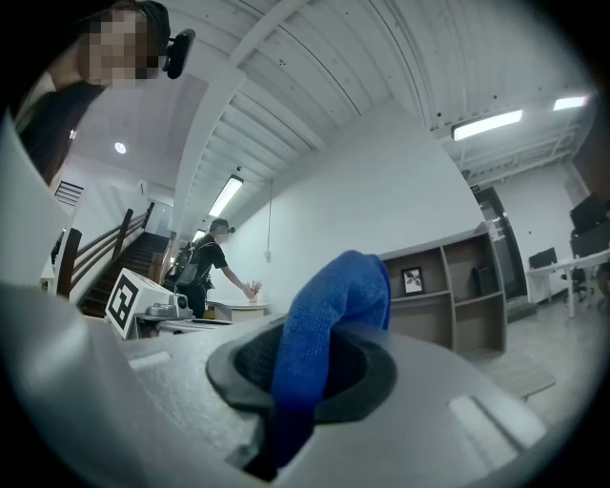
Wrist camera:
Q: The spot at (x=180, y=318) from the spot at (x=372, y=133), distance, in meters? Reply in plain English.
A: A straight line from the spot at (x=180, y=318) to the spot at (x=372, y=133) would be 1.73 m long.
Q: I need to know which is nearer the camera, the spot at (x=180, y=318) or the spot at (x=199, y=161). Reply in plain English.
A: From the camera's viewpoint, the closer of the spot at (x=180, y=318) and the spot at (x=199, y=161) is the spot at (x=180, y=318).
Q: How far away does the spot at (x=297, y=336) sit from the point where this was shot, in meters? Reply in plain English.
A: The spot at (x=297, y=336) is at a depth of 0.07 m.
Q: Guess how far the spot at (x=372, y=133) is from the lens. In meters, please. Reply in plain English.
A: From the viewpoint of this photo, the spot at (x=372, y=133) is 1.13 m away.
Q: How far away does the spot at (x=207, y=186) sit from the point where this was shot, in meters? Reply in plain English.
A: The spot at (x=207, y=186) lies at roughly 2.18 m from the camera.
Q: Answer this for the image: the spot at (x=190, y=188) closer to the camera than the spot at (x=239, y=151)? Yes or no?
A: no
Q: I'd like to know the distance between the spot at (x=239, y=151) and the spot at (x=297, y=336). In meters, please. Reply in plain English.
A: The actual distance between the spot at (x=239, y=151) and the spot at (x=297, y=336) is close to 2.30 m.
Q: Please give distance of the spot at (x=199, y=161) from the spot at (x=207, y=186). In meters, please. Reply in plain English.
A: Between the spot at (x=199, y=161) and the spot at (x=207, y=186), the distance is 0.65 m.
